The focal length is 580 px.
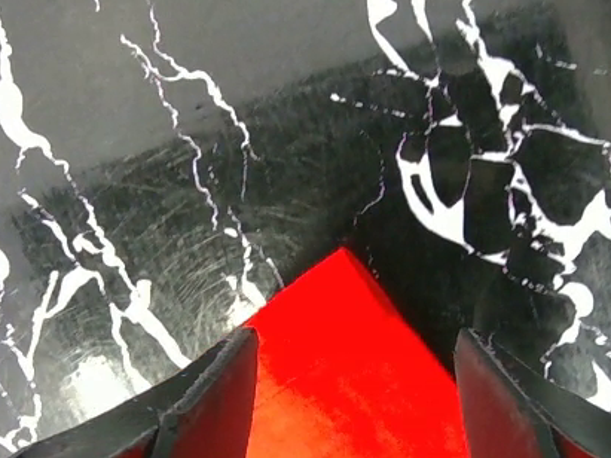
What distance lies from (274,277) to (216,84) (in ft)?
0.173

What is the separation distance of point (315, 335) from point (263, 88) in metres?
0.066

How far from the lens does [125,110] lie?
162mm

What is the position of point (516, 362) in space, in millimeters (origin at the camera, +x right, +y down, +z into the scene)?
(43, 27, 113)

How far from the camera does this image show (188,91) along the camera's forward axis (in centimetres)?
15.8

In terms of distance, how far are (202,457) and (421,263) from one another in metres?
0.077

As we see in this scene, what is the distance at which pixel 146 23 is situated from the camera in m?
0.157

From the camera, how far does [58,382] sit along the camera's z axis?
0.182 metres

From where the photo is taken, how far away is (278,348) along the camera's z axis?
0.159 metres

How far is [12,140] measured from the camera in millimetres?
171

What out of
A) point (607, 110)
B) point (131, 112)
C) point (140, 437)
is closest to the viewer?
point (140, 437)

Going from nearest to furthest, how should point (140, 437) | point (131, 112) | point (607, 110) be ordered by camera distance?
1. point (140, 437)
2. point (607, 110)
3. point (131, 112)

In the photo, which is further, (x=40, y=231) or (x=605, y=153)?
(x=40, y=231)

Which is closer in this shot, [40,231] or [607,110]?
[607,110]

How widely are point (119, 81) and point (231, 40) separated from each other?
0.106ft

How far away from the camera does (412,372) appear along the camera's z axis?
15.3cm

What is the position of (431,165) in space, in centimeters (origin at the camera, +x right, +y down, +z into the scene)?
(3.2, -1.6, 14.6)

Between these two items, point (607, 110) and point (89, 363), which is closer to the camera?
point (607, 110)

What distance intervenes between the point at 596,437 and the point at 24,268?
0.161 metres

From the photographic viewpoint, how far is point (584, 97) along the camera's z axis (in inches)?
5.35

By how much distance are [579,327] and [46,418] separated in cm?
16.1

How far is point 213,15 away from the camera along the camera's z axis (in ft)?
0.501

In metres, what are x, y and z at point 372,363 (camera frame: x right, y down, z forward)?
(0.018, 0.036, 0.154)
